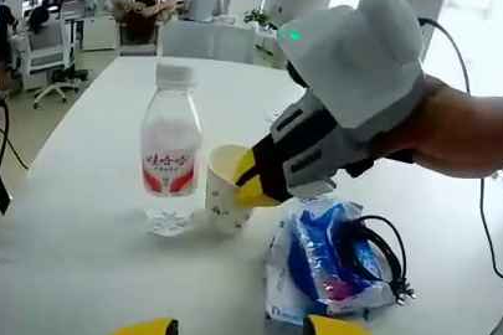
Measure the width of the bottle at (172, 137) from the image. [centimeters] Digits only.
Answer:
4.9
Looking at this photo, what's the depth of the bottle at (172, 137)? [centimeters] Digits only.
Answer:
19.5
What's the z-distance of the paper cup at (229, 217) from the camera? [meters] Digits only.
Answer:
0.266
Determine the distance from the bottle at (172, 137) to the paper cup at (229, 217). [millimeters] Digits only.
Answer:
105
